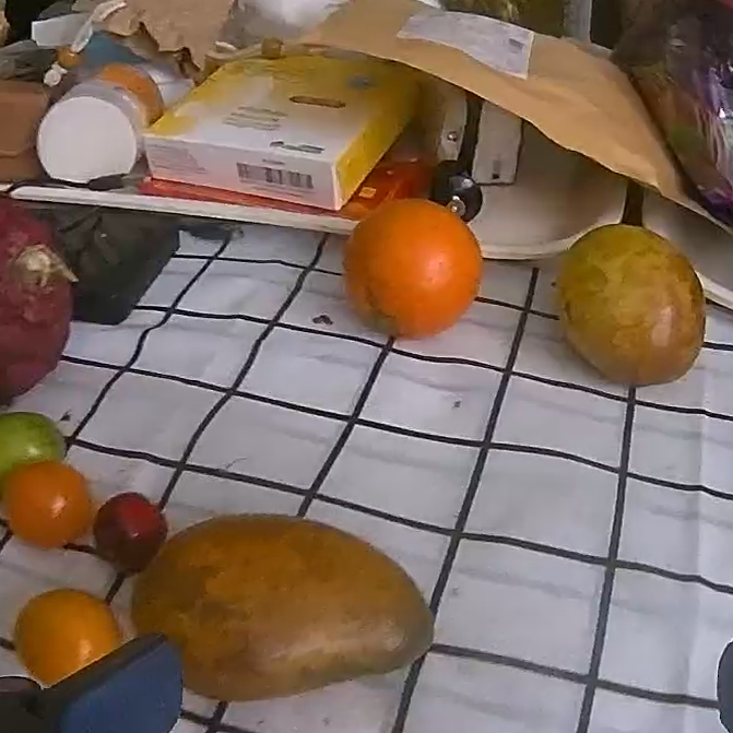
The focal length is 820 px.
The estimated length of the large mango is 7.5 cm.
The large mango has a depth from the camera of 19.1 cm.
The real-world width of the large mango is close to 4.7 cm.
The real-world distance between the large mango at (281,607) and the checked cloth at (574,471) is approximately 11.6 cm.
